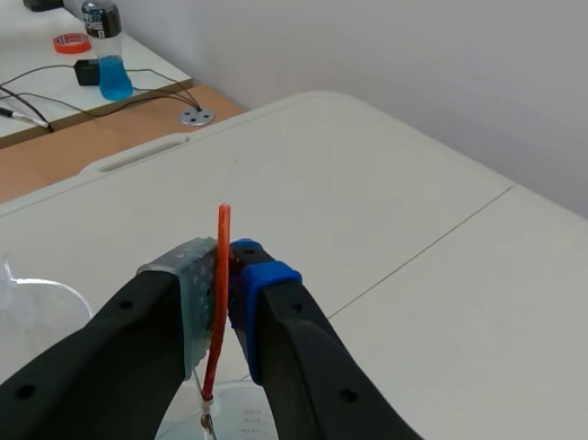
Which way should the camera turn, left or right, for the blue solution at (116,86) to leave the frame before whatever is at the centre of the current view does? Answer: right
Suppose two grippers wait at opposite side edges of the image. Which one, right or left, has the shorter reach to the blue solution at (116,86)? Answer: left
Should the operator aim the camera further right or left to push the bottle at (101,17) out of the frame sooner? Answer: right
